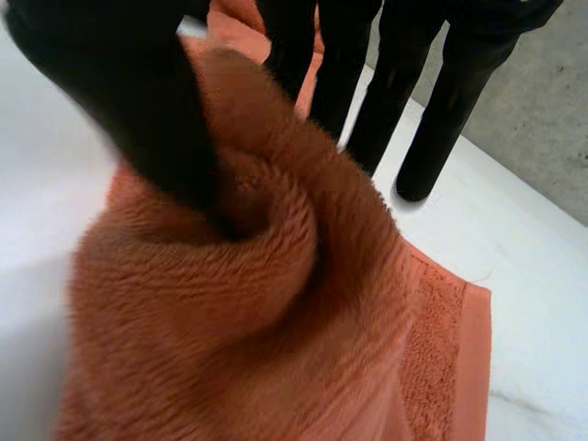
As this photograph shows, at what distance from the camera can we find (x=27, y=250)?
205 millimetres

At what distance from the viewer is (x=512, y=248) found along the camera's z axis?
357mm

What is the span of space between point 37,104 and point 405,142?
0.385m

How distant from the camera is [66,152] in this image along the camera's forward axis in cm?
26.0

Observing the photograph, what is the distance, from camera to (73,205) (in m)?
0.235

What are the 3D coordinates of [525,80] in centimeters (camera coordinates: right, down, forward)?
(36.4, -21.2, 55.4)

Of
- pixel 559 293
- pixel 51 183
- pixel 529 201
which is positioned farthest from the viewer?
pixel 529 201

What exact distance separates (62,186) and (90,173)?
0.069ft

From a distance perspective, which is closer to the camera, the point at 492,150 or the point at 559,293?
the point at 559,293

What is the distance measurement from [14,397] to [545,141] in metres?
0.682

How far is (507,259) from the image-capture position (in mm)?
341

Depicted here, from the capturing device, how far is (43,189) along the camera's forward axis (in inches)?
9.21

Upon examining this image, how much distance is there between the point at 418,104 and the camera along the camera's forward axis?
0.653 m

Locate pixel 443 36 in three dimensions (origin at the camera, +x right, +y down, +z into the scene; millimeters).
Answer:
(259, -308, 610)

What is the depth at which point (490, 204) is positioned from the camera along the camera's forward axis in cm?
41.9

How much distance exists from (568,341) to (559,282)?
0.077 metres

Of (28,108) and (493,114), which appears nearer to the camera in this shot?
(28,108)

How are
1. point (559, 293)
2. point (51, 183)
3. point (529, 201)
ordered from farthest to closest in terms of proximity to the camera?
point (529, 201)
point (559, 293)
point (51, 183)

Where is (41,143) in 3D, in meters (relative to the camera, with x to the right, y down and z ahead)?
(-0.178, -0.053, 0.256)

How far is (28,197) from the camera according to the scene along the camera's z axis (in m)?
0.226

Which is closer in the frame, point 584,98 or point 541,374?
point 541,374

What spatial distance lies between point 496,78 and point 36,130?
2.053ft

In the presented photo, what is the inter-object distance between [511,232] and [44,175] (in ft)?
1.396
